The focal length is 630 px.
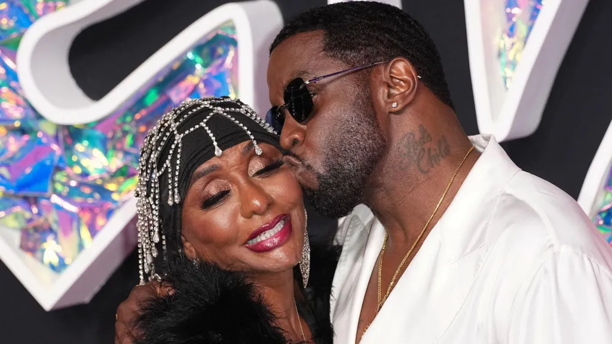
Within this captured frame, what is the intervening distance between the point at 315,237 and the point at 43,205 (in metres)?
1.36

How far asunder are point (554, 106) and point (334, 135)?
1.03 metres

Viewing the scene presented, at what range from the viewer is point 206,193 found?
2.09 meters

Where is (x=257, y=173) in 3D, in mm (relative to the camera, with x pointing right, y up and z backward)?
(-166, -4, -2146)

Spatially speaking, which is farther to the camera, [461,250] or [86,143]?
[86,143]

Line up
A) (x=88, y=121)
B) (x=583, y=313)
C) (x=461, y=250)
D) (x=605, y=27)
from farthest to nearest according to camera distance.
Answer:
1. (x=88, y=121)
2. (x=605, y=27)
3. (x=461, y=250)
4. (x=583, y=313)

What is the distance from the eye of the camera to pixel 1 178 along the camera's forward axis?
122 inches

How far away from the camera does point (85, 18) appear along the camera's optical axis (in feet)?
9.40

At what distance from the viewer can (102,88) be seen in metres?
3.22

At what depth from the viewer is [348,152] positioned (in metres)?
2.01

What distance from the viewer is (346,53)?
203cm

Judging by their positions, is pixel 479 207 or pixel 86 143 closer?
pixel 479 207

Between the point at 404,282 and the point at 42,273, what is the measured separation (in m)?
2.01

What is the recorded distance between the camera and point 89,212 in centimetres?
307

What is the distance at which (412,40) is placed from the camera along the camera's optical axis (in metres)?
2.09

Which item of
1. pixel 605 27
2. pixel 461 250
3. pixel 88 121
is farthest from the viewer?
pixel 88 121

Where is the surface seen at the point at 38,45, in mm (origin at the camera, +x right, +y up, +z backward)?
(-1241, 588, -2926)

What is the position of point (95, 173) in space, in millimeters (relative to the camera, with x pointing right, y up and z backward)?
(-1014, -6, -3035)

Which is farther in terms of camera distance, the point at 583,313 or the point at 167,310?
the point at 167,310

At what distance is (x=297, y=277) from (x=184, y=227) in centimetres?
53

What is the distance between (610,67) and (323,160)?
1185 mm

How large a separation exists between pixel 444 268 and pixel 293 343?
0.55 metres

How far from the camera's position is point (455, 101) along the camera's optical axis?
274cm
